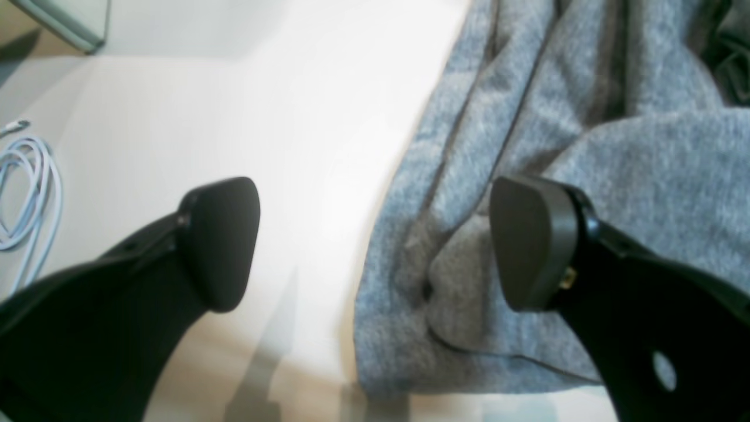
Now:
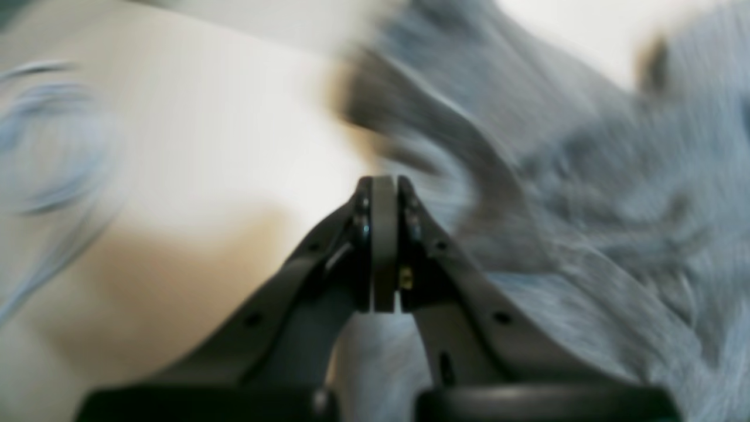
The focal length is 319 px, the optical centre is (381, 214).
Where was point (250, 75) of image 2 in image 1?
[144, 117]
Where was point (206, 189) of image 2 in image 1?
[119, 224]
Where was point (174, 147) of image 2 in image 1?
[89, 194]
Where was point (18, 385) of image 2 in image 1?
out of view
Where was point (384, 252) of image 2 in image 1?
moved
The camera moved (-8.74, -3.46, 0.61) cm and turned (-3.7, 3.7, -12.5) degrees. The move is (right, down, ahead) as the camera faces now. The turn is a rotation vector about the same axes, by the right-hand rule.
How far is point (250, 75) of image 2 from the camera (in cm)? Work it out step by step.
Match in image 1: (144, 117)
Lens distortion: small
Without the rotation = (144, 117) rotated by (3.7, -3.7, 12.5) degrees = (135, 33)
Parallax in x = 135 - 250 = -115 px
Pixels from centre = 135 - 381 = -246 px
Depth = (focal length * move right - pixels from centre * move ahead) / parallax = (319 * (-8.74) - (-246) * 0.61) / (-115) = (-2788.06 - (-150.06)) / (-115) = -2638 / (-115) = 22.9 cm
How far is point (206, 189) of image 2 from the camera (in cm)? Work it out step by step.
Match in image 1: (119, 224)
Lens distortion: small
Without the rotation = (119, 224) rotated by (3.7, -3.7, 12.5) degrees = (88, 141)
Parallax in x = 88 - 206 = -118 px
Pixels from centre = 88 - 381 = -293 px
Depth = (focal length * move right - pixels from centre * move ahead) / parallax = (319 * (-8.74) - (-293) * 0.61) / (-118) = (-2788.06 - (-178.73)) / (-118) = -2609.33 / (-118) = 22.1 cm
